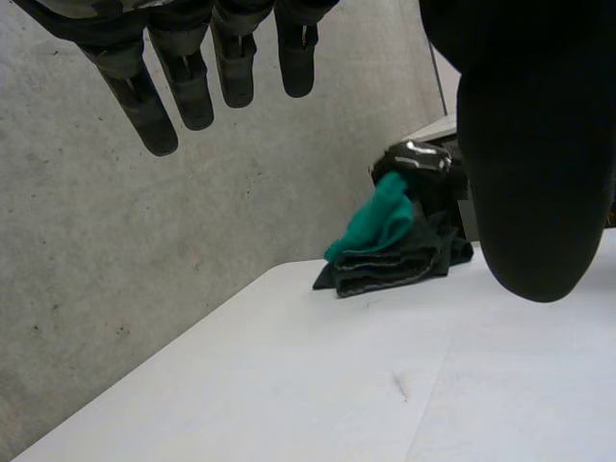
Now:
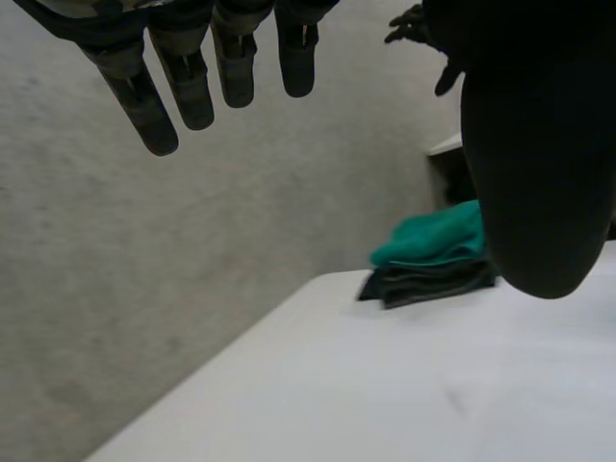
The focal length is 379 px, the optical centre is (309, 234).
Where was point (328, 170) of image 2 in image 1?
[290, 159]
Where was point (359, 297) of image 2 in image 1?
[314, 287]
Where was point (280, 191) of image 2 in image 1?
[240, 177]
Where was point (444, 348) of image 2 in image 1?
[392, 336]
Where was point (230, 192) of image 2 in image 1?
[187, 177]
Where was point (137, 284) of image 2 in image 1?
[82, 269]
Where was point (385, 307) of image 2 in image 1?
[339, 296]
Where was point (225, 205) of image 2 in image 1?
[181, 190]
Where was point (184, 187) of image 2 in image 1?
[137, 169]
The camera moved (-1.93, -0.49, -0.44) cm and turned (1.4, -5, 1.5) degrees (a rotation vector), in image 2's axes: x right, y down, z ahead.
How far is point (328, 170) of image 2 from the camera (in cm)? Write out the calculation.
Match in image 1: (290, 159)
Lens distortion: small
Without the rotation = (290, 159) rotated by (-1.4, 5, -1.5) degrees = (321, 169)
Shift in x = 321 - 328 = -7 px, too small to triangulate
Estimated depth ≈ 115.7 cm
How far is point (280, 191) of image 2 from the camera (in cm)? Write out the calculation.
Match in image 1: (240, 177)
Lens distortion: small
Without the rotation = (240, 177) rotated by (-1.4, 5, -1.5) degrees = (273, 188)
Shift in x = 273 - 280 = -7 px, too small to triangulate
Estimated depth ≈ 98.8 cm
